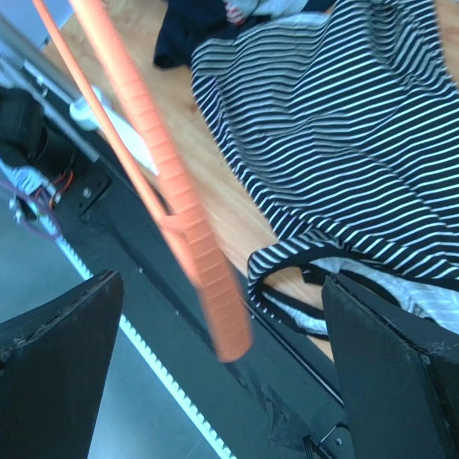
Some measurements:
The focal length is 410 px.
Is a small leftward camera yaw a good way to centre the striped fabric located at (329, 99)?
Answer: no
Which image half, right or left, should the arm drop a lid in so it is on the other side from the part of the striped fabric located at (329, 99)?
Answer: left
